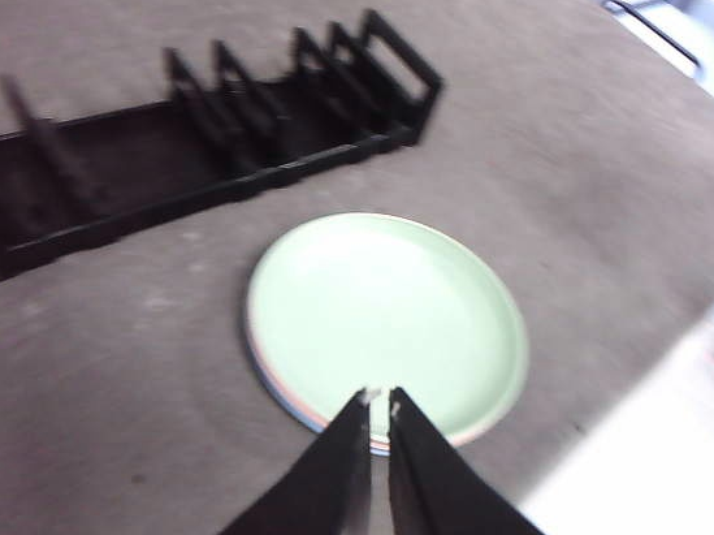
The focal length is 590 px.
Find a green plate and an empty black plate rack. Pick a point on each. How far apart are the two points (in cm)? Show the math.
Green plate: at (386, 328), depth ~ 46.6 cm
Empty black plate rack: at (190, 147), depth ~ 52.0 cm
Gap in the image plane ~ 23.0 cm
Depth gap = 52.0 - 46.6 = 5.4 cm
Straight-line distance = sqrt(gap in the image plane**2 + depth gap**2) = sqrt(23.0**2 + 5.4**2) = 23.6 cm
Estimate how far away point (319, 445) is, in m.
0.097
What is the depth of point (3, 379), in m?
0.366
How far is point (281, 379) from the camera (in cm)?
40.3
